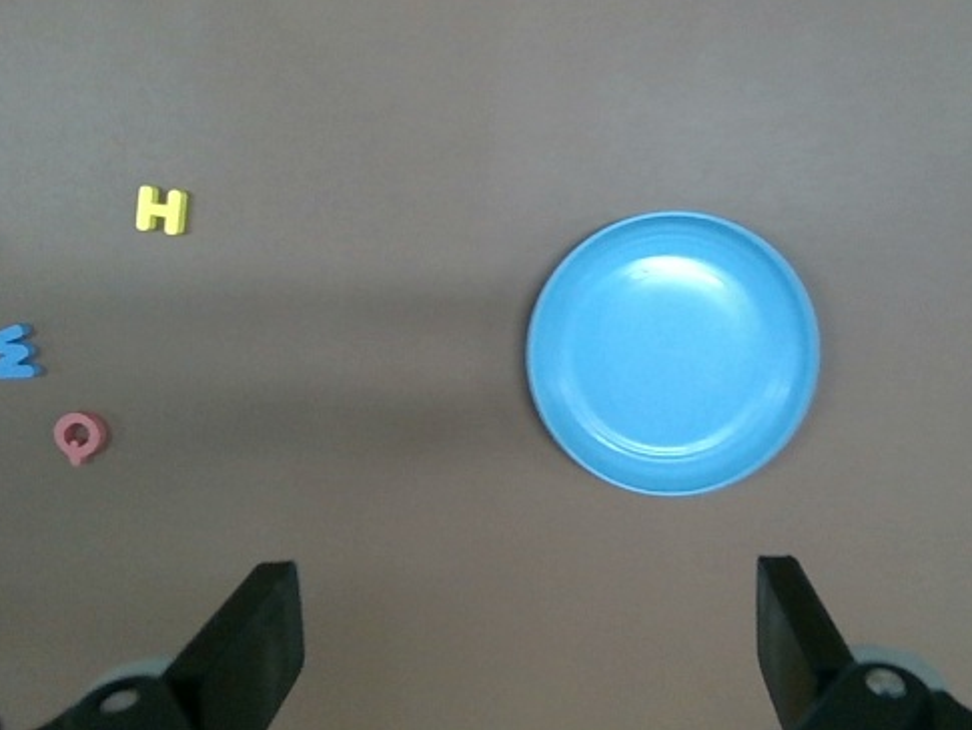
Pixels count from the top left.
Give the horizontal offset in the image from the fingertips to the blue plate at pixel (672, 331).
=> 7.9 cm right.
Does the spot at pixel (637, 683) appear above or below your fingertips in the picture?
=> Below.
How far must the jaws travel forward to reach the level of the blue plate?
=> 38.5 cm.
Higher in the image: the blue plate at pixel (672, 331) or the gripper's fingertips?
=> The blue plate at pixel (672, 331).
